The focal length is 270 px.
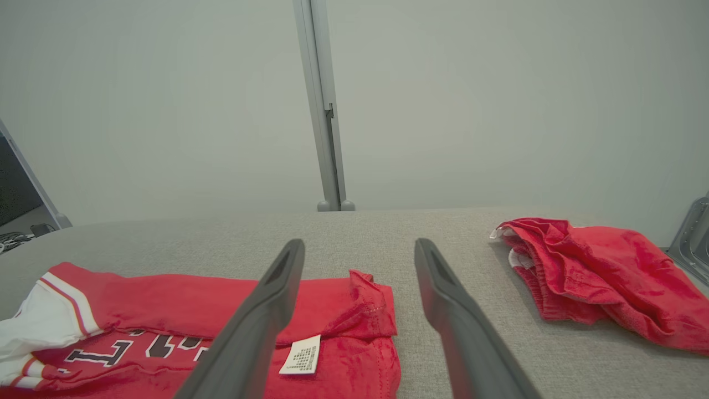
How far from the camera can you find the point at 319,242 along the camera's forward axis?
372 mm

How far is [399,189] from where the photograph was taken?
76.4 cm

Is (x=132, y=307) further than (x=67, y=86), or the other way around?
(x=67, y=86)

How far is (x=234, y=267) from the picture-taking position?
0.332 metres

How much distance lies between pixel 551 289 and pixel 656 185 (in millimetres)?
780

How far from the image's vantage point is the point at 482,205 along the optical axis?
752mm

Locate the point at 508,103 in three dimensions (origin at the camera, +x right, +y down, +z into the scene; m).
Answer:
(0.363, -0.272, 0.626)

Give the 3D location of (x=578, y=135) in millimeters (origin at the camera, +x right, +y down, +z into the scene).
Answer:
(542, -203, 636)

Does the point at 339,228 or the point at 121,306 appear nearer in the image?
the point at 121,306

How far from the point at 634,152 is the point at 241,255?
0.906 metres

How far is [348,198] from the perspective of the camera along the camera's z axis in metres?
0.801

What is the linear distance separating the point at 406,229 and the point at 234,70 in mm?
601

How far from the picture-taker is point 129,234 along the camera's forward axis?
46.5cm

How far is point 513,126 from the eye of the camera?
64.8cm

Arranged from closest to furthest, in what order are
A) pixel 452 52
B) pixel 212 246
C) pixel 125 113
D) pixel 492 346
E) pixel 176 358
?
1. pixel 492 346
2. pixel 176 358
3. pixel 212 246
4. pixel 452 52
5. pixel 125 113

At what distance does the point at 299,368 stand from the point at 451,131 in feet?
2.118

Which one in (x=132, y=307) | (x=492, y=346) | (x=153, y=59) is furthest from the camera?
(x=153, y=59)

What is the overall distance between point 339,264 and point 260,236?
0.147 meters

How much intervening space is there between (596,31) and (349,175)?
626 millimetres

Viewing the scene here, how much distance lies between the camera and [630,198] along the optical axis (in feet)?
2.259

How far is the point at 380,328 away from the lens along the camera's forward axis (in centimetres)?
20.2

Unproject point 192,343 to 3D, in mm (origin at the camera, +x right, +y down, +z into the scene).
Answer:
(-142, 109, 238)

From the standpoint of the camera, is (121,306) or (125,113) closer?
(121,306)
